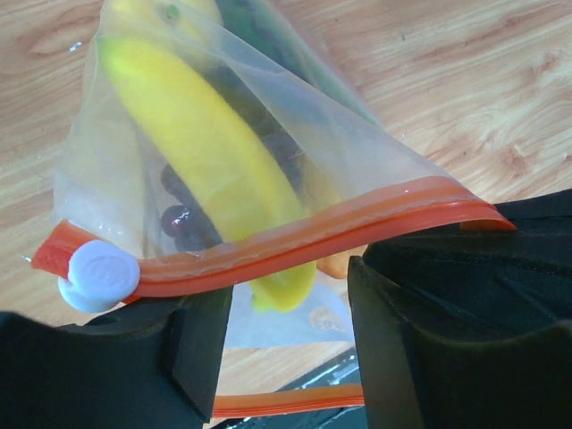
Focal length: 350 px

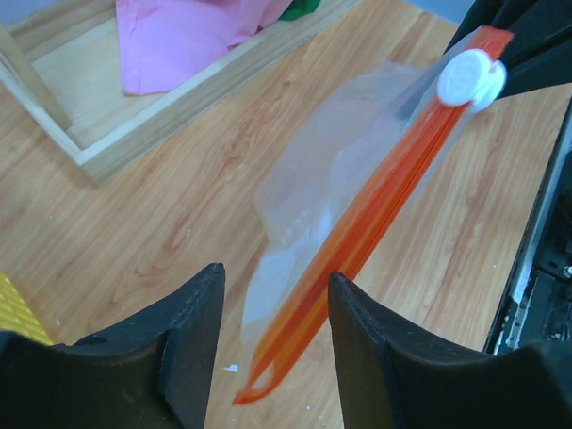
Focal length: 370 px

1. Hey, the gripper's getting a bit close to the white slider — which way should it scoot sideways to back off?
left
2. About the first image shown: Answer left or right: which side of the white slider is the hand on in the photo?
right
